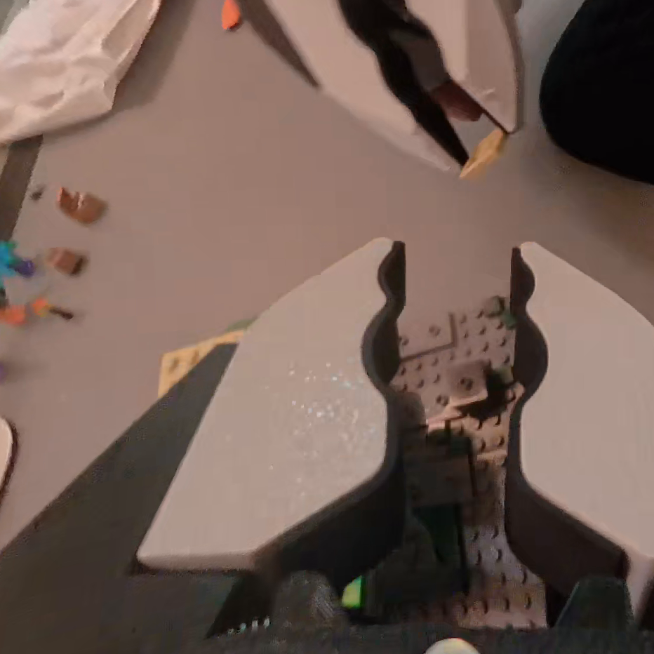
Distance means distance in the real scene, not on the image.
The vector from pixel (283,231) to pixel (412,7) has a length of 19.8 centimetres.
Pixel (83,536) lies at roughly 7.4 centimetres from the camera.
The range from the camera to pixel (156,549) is 7.1 centimetres.
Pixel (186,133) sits 43.9 centimetres from the camera.
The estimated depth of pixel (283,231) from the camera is 34.0 centimetres.
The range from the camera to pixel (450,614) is 21.1 centimetres.
